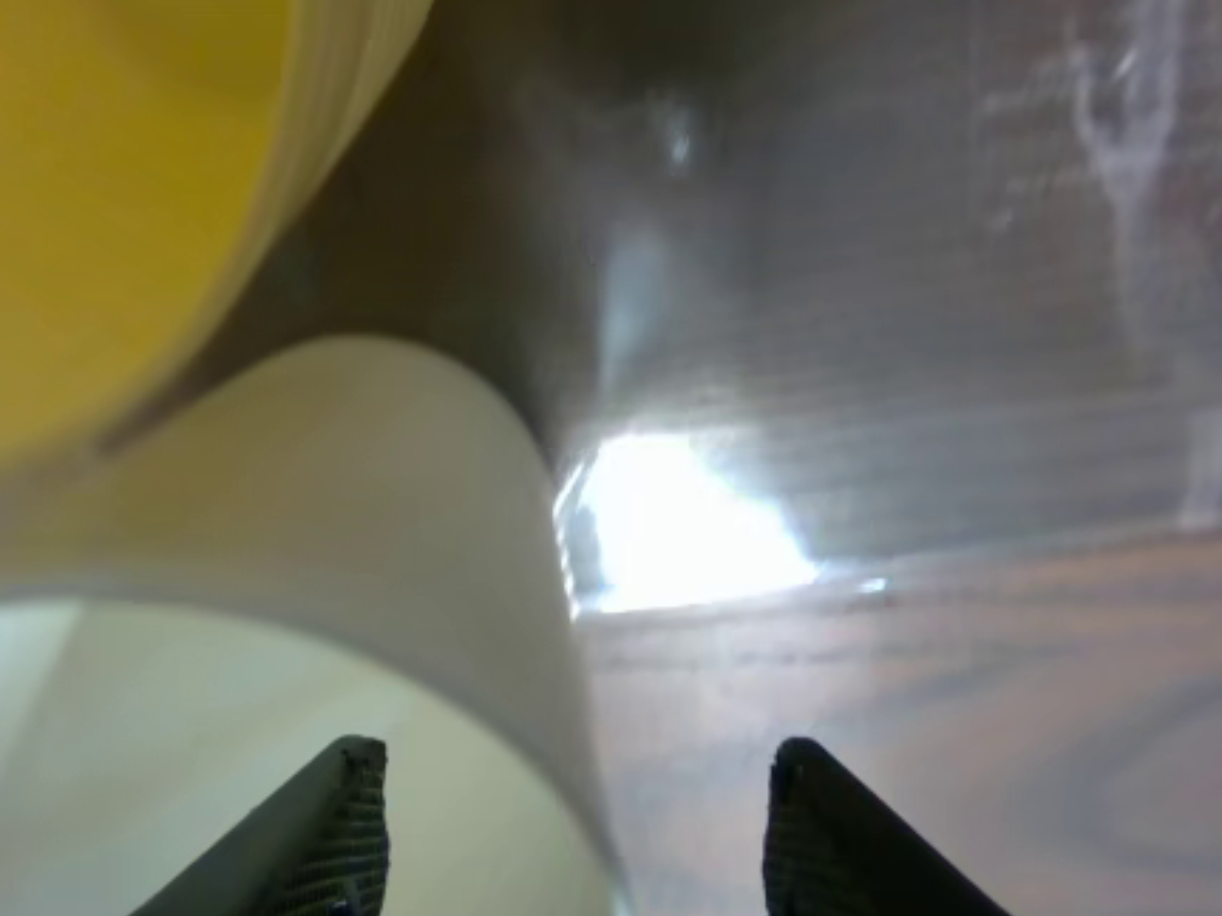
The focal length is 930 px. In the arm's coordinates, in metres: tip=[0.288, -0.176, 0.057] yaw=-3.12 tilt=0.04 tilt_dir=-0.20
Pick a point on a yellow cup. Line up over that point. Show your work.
Yellow cup: pixel (83, 95)
Going straight down, the gripper lands at: (571, 491)
Offset right in the image ≈ -0.071 m
Offset up in the image ≈ 0.062 m
Image right, in the arm's axes = (cos(yaw), sin(yaw)) = (cos(-3.12), sin(-3.12)) = (-1.000, -0.022)
Image up, in the arm's axes = (-sin(yaw), cos(yaw)) = (0.022, -1.000)
Move = offset right × image right + offset up × image up = -0.071 × (-1.000, -0.022) + 0.062 × (0.022, -1.000) = (0.072, -0.060) m
New position = tip + move = (0.288, -0.176) + (0.072, -0.060) = (0.360, -0.236) m
Distance to move = √(0.072² + (-0.060)²) = 0.094 m
Lined up to begin with (within 0.02 m)? 0.094 ≥ 0.02, so no
